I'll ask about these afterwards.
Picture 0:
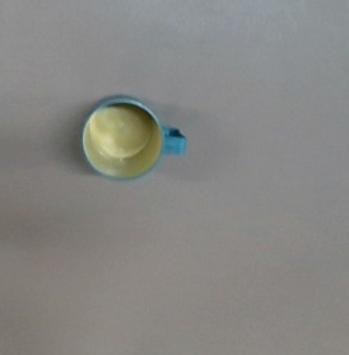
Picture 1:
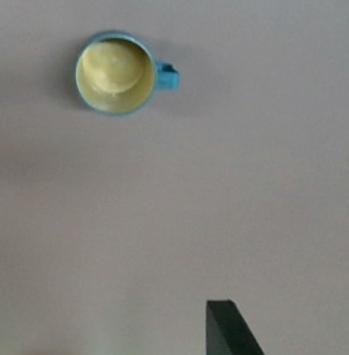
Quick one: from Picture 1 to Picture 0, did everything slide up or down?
down

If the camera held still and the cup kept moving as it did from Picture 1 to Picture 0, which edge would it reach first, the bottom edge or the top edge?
the bottom edge

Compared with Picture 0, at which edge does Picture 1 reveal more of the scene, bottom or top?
bottom

